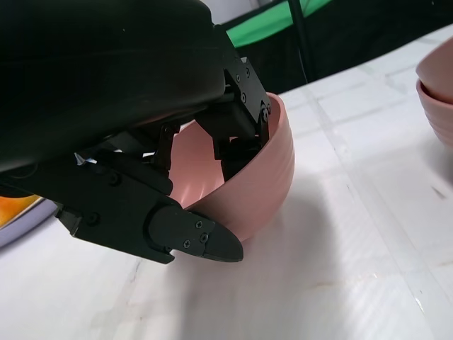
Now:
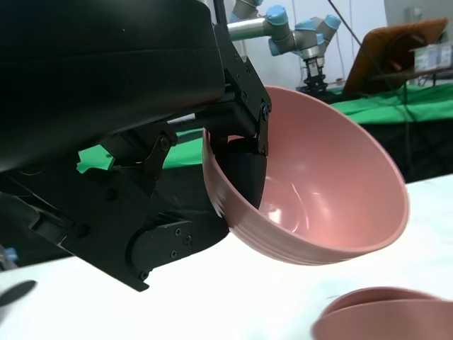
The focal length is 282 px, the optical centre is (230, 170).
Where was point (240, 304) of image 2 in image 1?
[314, 132]
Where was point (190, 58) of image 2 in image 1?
on the gripper
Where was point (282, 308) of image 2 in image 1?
[365, 124]
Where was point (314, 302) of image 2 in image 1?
[406, 111]
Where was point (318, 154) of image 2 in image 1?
out of view
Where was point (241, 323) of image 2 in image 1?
[317, 144]
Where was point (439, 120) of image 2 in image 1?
out of view
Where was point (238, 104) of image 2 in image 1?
on the gripper
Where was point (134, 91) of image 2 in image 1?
on the gripper
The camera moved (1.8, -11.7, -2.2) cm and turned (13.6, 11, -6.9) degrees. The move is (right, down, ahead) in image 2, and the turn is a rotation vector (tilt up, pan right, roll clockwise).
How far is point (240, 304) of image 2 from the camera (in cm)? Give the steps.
Match in image 1: (314, 132)
Lens distortion: small
With the camera's turn undone = (314, 132) rotated by (-13.6, -11, 6.9) degrees = (257, 206)
Shift in y = 206 - 304 = -98 px
Pixels from centre = 206 - 170 = 36 px
Depth = (focal length * move down - pixels from centre * move ahead) / shift = (282 * (-11.7) - 36 * (-2.2)) / (-98) = (-3299.4 - (-79.2)) / (-98) = -3220.2 / (-98) = 32.9 cm
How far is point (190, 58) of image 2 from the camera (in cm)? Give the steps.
Match in image 1: it moves with the camera, so can't triangulate
Depth by eye ~ 7.6 cm
